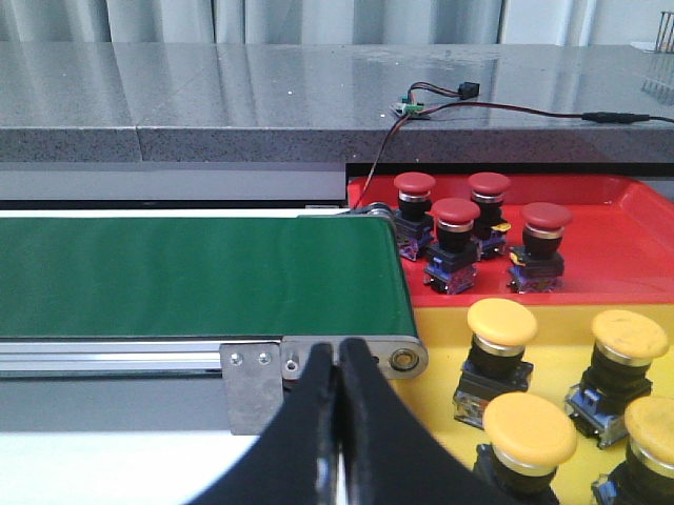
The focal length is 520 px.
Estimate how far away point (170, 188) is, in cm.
60.0
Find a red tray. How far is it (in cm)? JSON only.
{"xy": [616, 249], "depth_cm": 50.9}
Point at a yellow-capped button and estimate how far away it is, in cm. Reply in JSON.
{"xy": [633, 336], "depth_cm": 27.9}
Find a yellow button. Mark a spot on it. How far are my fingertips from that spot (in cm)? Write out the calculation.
Where the fingertips would meet: at (346, 382), depth ≈ 11.7 cm
Yellow button: at (499, 320), depth ≈ 28.5 cm
Forward = object depth - fingertip depth = 28.5 - 11.7 = 16.8 cm
Right of the fingertips ≈ 8.8 cm
Down from the fingertips ≈ 1.2 cm
Distance = √(forward² + right² + down²) = √(16.8² + 8.8² + 1.2²) = 19.0 cm
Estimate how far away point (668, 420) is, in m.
0.228
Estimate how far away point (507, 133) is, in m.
0.547
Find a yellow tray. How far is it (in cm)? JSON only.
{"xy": [560, 349], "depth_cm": 37.9}
